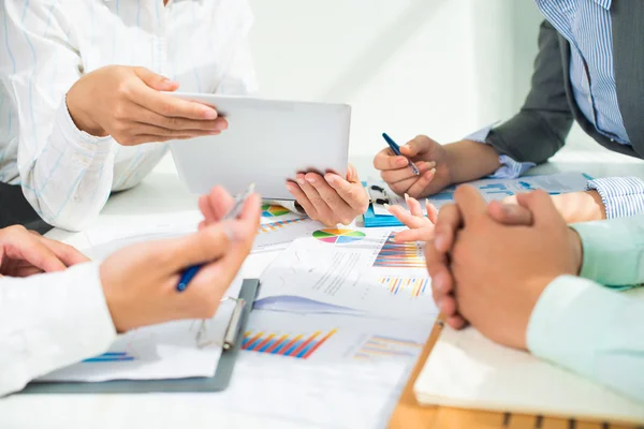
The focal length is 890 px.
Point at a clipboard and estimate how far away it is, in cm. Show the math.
Position in the image: (170, 384)
Endpoints: (17, 393), (247, 322)
Apparent size = sqrt((247 - 17)^2 + (393 - 322)^2) = 241 px
Actual size ≈ 25.0 cm
Depth = focal length * actual size / apparent size = 890 * 25.0 / 241 = 92.3 cm
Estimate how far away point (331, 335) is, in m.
1.017
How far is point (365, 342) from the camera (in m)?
0.996
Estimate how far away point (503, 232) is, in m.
0.944
